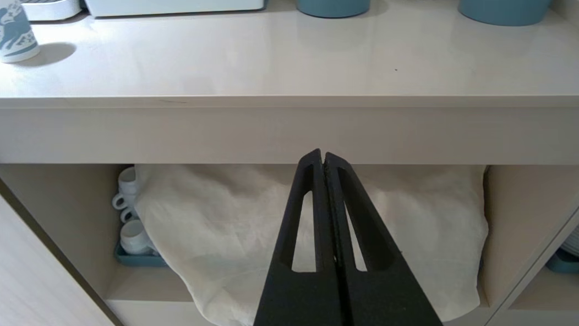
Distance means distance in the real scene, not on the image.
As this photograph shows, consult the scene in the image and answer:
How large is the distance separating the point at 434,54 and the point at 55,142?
1.609 feet

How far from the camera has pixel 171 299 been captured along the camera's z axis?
0.740 metres

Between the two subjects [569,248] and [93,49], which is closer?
[93,49]

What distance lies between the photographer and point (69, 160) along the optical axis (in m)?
0.479

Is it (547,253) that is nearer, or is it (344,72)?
(344,72)

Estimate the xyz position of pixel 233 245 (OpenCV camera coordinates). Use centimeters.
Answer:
(-11.3, 16.6, 71.6)

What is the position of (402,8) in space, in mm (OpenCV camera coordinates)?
(178, -245, 577)

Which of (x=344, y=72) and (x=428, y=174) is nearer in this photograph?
(x=344, y=72)

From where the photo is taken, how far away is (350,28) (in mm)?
522

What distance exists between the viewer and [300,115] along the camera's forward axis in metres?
0.405

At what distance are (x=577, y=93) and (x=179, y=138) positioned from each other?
441mm

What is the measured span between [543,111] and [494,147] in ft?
0.204

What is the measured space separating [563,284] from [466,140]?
21.72 inches

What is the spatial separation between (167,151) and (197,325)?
0.521 metres

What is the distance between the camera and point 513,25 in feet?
1.671

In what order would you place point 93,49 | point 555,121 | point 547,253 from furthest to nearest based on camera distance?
point 547,253
point 93,49
point 555,121

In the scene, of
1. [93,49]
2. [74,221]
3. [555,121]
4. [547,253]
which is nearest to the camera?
[555,121]

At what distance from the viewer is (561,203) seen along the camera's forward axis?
0.513 metres

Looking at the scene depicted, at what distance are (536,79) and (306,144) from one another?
26.6cm

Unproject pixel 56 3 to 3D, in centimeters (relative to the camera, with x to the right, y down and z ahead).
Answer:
(-36.2, -24.9, 57.0)

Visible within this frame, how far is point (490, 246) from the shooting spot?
707mm

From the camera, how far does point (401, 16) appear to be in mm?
549

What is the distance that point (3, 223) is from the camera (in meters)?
0.559
